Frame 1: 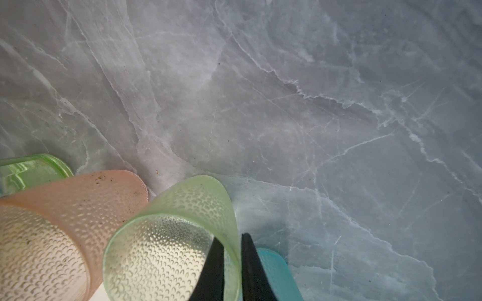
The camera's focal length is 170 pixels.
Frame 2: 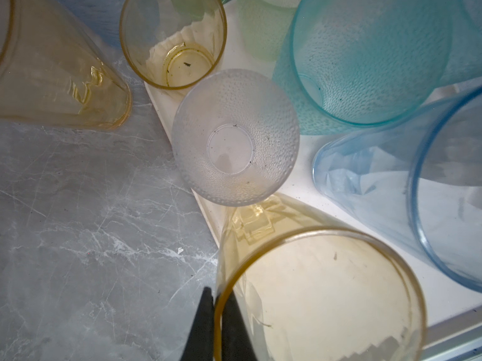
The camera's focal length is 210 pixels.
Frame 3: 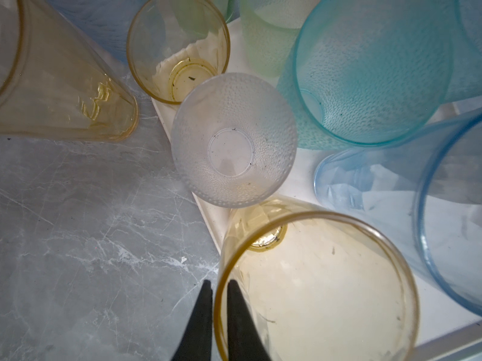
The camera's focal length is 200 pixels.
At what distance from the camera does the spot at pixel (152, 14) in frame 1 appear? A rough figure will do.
136 millimeters
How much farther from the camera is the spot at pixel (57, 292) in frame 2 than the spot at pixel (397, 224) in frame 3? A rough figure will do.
126 millimeters
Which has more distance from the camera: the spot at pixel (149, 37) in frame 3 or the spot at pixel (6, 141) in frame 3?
the spot at pixel (6, 141) in frame 3
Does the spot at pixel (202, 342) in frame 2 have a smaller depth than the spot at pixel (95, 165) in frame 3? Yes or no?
yes
